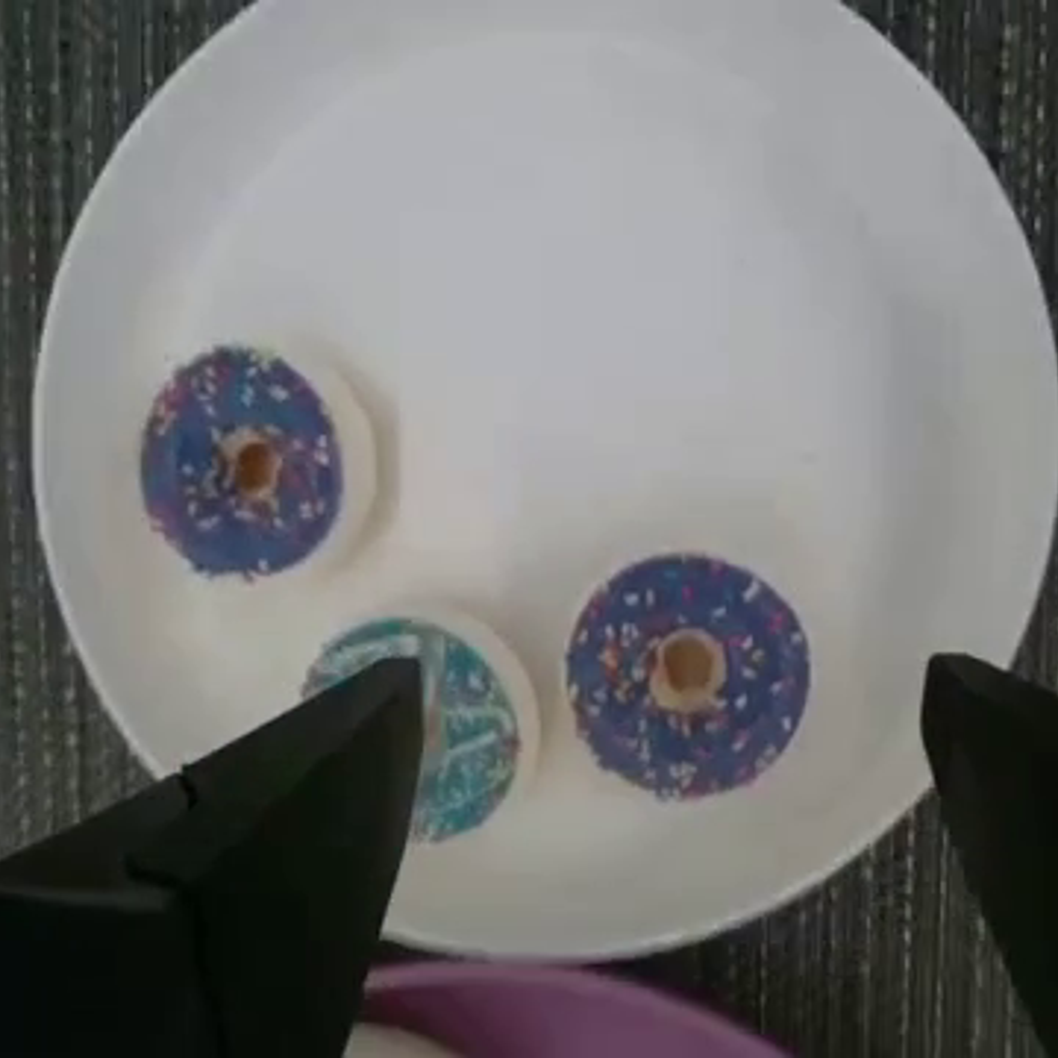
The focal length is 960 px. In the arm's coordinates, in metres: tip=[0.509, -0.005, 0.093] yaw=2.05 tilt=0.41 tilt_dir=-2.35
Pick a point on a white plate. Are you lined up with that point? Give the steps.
White plate: at (883, 383)
Spot straight below the gripper: (701, 657)
Error right in the image ≈ 0.036 m
Error up in the image ≈ 0.054 m
Image right, in the arm's axes = (cos(yaw), sin(yaw)) = (cos(2.05), sin(2.05)) = (-0.461, 0.887)
Image up, in the arm's axes = (-sin(yaw), cos(yaw)) = (-0.887, -0.461)
Move = error right × image right + error up × image up = 0.036 × (-0.461, 0.887) + 0.054 × (-0.887, -0.461) = (-0.064, 0.007) m
Goal = tip + move = (0.509, -0.005) + (-0.064, 0.007) = (0.445, 0.002) m
Distance to move = √((-0.064)² + 0.007²) = 0.064 m
Lined up (within 0.02 m)? 0.064 ≥ 0.02, so no
